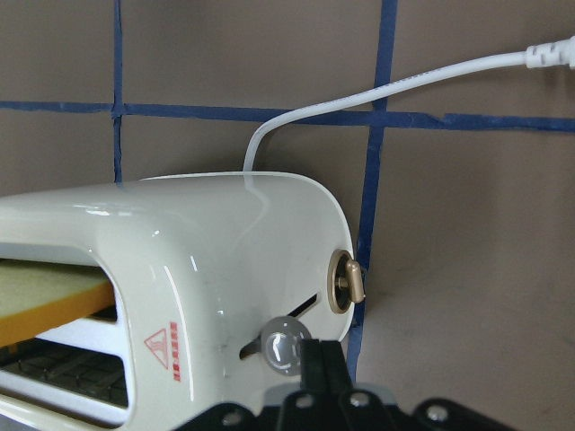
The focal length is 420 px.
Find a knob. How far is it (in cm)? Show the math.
Location: (286, 346)
Edge pixels: (275, 369), (290, 317)
Apparent size = √((290 - 275)² + (369 - 317)²) = 54 px
Real size ≈ 2.2 cm
Distance from the camera = focal length × real size / apparent size = 420 × 2.2 / 54 = 17.1 cm
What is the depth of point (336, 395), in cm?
11.8
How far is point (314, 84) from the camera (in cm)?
29.4
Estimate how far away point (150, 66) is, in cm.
35.7
